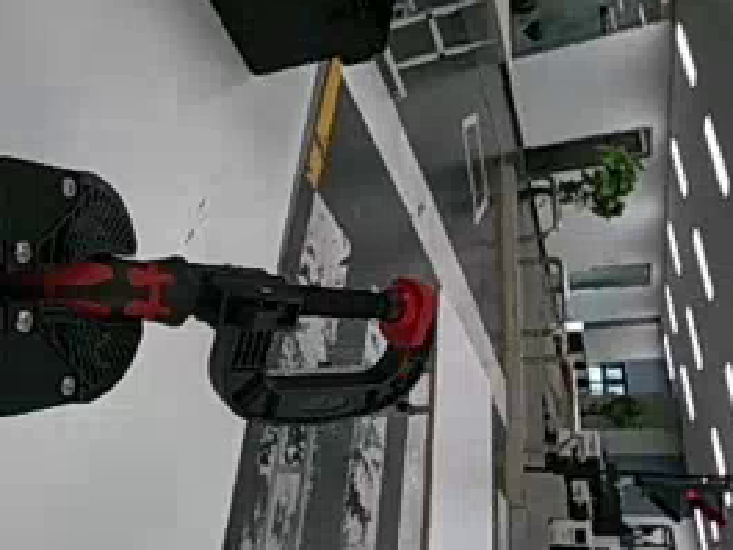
Input: farther from camera: pixel 482,84 than pixel 402,324?
1. Yes 2. No
Output: 1.
Input: please estimate depth for pixel 717,48
1. 708 centimeters 2. 488 centimeters 3. 1027 centimeters
Output: 1.
Input: Guess how far pixel 537,371 is from the lens.
1. 374 centimeters 2. 806 centimeters
Output: 2.
Input: How far apart, point to point, are pixel 723,4 and pixel 402,324?
1. 315 centimeters 2. 196 centimeters 3. 505 centimeters 4. 810 centimeters
Output: 4.
Input: Can you tell how far pixel 723,4 is from the camera?
1. 388 centimeters 2. 128 centimeters 3. 223 centimeters 4. 676 centimeters
Output: 4.
Input: distance pixel 482,84 and pixel 535,175
1. 63 centimeters 2. 139 centimeters 3. 305 centimeters
Output: 3.
